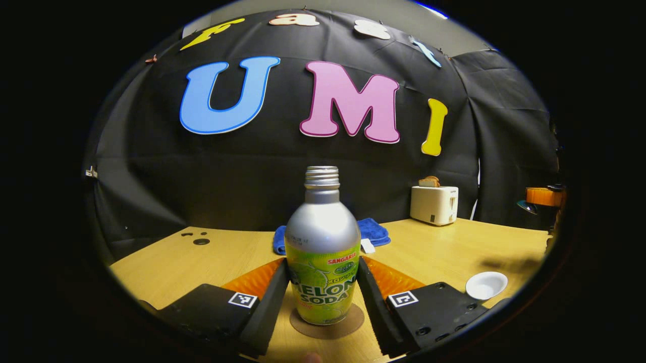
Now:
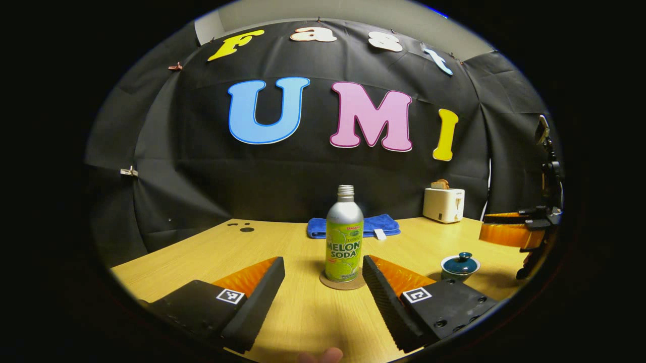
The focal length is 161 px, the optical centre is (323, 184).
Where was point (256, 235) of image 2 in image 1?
[213, 248]
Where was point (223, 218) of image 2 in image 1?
[179, 225]
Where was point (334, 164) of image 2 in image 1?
[304, 158]
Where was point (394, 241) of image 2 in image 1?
[383, 252]
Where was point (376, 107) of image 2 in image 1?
[359, 90]
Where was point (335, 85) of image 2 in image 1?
[310, 65]
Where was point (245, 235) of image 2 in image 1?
[200, 248]
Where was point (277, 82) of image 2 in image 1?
[242, 63]
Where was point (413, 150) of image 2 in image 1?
[400, 142]
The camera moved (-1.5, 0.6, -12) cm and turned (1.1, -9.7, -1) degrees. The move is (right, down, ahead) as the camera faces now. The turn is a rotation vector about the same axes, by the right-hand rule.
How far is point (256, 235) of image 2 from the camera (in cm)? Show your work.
Same point in image 1: (213, 248)
Lens distortion: too large to triangulate
Estimated depth ≈ 45.8 cm
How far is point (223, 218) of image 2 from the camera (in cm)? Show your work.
Same point in image 1: (179, 225)
Lens distortion: too large to triangulate
Estimated depth ≈ 57.7 cm
